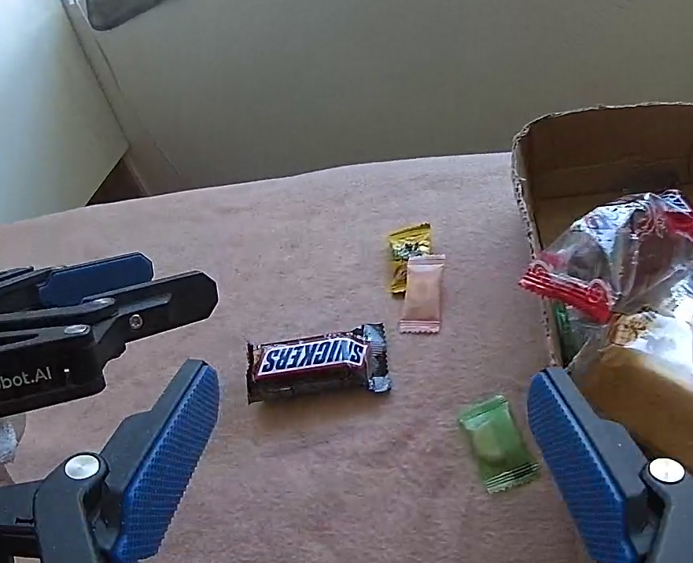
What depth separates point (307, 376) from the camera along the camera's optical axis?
243mm

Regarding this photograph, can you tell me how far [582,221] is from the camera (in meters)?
0.166

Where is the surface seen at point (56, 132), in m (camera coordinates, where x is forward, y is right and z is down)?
(0.685, -0.493, -0.240)

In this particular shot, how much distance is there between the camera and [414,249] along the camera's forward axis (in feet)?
0.961

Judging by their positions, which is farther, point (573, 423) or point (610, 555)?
point (573, 423)

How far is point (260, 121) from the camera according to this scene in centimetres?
79.4

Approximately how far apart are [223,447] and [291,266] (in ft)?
0.431

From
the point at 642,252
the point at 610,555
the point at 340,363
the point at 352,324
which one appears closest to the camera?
the point at 610,555

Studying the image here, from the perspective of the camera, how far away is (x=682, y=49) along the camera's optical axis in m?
0.576

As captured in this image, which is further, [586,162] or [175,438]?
[586,162]

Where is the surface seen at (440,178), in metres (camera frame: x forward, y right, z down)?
(0.343, 0.068, -0.074)

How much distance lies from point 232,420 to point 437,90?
628mm

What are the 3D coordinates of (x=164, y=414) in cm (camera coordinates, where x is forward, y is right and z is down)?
(9.3, -3.8, 2.8)

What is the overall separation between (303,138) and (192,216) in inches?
18.05

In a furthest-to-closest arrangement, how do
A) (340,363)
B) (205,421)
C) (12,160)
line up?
(12,160) > (340,363) > (205,421)

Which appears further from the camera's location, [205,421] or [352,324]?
[352,324]

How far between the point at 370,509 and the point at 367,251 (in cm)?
16.7

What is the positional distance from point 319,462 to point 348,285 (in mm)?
114

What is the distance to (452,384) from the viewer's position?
23.4 centimetres

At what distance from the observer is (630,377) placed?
14.6 centimetres

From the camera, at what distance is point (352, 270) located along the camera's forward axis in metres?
0.306

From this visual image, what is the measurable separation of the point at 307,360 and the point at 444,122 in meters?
0.618

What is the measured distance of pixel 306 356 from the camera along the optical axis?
246mm
